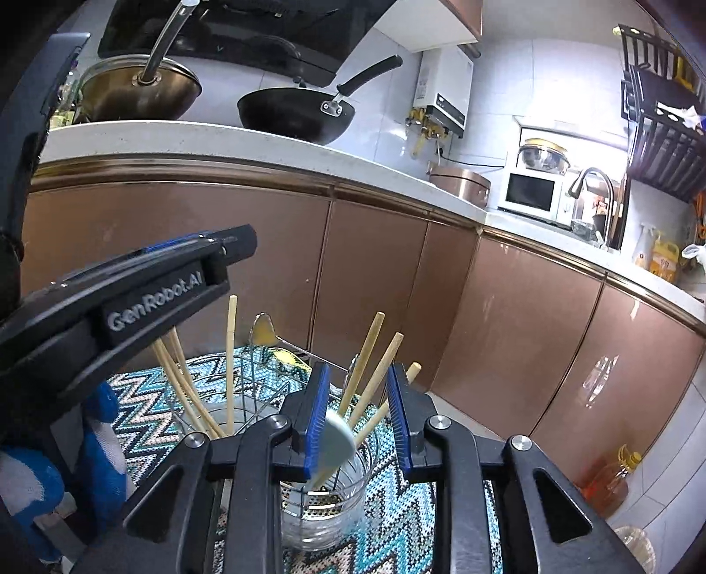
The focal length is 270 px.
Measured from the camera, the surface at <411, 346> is 81.2 centimetres away.
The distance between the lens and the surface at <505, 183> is 120.3 centimetres.
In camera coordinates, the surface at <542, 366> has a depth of 70.0 centimetres.
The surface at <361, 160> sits 43.2 centimetres from the camera.
